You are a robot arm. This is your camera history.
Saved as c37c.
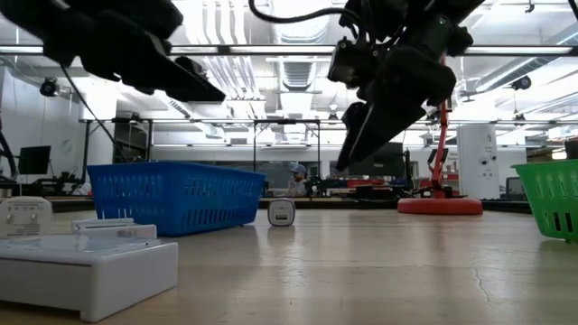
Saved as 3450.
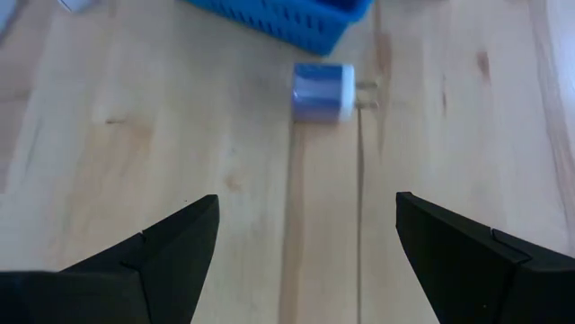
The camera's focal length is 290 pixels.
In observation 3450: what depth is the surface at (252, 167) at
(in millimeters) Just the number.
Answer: 183
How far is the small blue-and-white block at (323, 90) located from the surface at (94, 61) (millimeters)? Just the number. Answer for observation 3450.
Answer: 163
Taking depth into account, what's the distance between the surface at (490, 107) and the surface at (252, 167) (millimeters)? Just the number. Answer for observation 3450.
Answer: 159
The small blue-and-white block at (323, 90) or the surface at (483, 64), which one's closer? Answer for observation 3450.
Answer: small blue-and-white block at (323, 90)
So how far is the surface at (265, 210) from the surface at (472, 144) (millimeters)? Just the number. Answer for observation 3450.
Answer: 136
